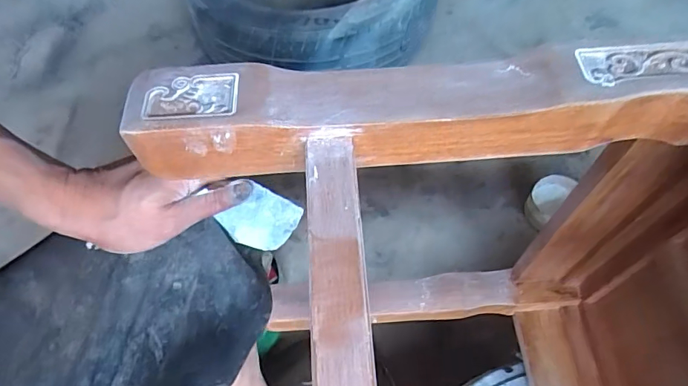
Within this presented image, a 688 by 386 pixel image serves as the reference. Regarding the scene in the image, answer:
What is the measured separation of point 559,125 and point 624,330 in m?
0.375

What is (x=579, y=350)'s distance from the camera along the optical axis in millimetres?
556

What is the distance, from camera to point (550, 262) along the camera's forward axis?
0.538 metres

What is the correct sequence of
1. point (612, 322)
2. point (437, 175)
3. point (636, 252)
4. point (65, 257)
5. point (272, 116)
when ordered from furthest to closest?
1. point (437, 175)
2. point (612, 322)
3. point (636, 252)
4. point (65, 257)
5. point (272, 116)

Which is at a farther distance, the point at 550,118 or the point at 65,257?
the point at 65,257

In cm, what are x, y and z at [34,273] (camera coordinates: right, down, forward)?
(-22.2, 5.8, 33.5)

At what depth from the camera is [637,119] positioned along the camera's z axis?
0.265 meters

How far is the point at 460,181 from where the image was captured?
2.874 feet

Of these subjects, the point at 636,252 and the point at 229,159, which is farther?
the point at 636,252

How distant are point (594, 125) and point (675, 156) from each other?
0.141 metres

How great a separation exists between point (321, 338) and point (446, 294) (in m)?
0.403

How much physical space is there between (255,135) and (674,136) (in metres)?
0.246

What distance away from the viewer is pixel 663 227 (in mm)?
417

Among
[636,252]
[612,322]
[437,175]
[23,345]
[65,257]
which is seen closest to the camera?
[23,345]

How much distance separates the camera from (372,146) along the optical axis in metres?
0.264

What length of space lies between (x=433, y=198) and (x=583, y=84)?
63.6 centimetres

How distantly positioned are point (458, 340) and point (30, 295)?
600mm

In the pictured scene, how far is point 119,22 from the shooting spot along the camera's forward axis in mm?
1319

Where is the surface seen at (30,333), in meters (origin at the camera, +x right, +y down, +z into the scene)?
(-0.211, 0.095, 0.314)

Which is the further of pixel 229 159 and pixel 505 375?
pixel 505 375

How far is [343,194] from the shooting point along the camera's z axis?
23.8cm

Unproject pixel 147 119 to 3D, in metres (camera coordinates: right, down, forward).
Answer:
(-0.104, -0.039, 0.246)

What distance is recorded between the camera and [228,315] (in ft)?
1.368
